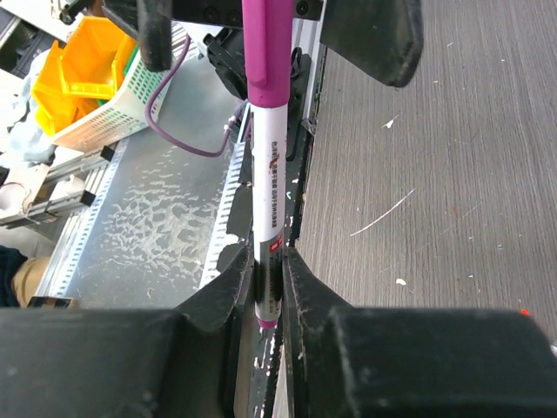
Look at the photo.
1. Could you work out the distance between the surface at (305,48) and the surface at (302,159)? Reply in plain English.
Approximately 8.9 inches.
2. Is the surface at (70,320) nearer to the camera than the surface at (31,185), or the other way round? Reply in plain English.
It looks like the surface at (70,320) is nearer.
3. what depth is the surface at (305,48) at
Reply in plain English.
Estimated at 21.9 inches.
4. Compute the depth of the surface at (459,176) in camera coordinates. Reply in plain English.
It's 12.8 inches away.
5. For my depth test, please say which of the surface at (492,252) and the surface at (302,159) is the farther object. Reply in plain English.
Probably the surface at (302,159).
